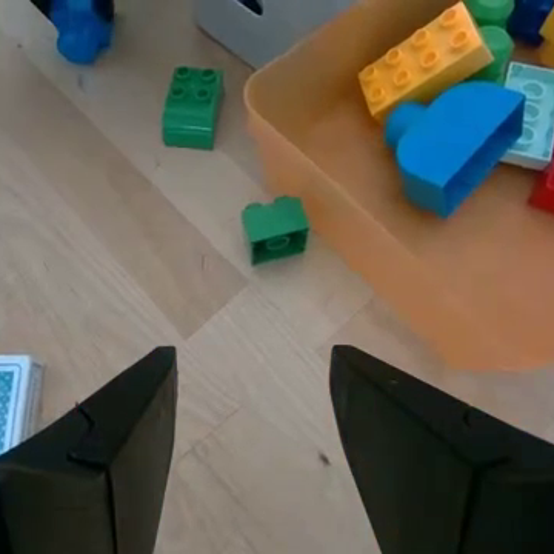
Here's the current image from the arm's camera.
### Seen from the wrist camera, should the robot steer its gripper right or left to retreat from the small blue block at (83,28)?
right

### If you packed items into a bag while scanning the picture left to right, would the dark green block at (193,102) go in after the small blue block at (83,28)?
yes

